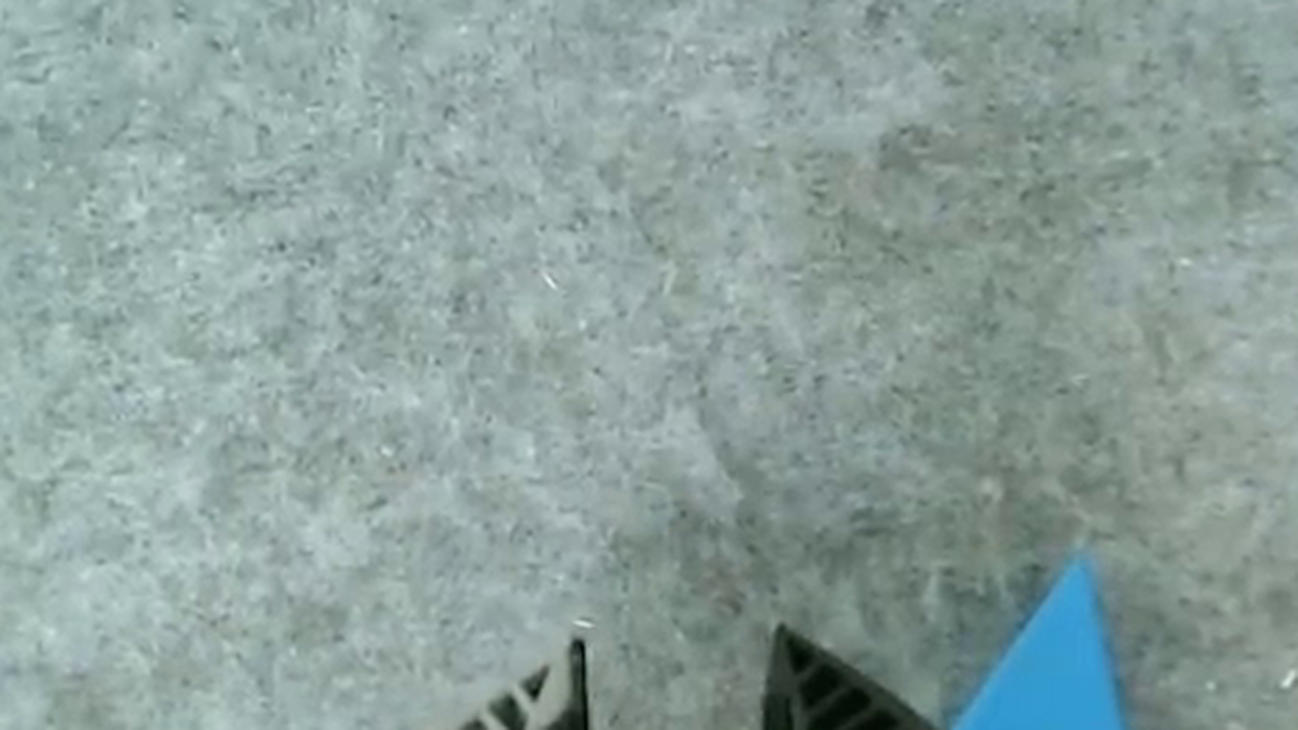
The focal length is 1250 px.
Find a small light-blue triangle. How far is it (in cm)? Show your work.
Pixel: (1051, 709)
Edge pixels: (950, 725), (1115, 689)
Apparent size = sqrt((1115 - 950)^2 + (725 - 689)^2) = 169 px
Physical size: about 2.2 cm
Depth = focal length * physical size / apparent size = 1250 * 2.2 / 169 = 16.3 cm
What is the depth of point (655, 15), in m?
0.211
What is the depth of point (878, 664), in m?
0.175
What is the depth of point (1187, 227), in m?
0.190
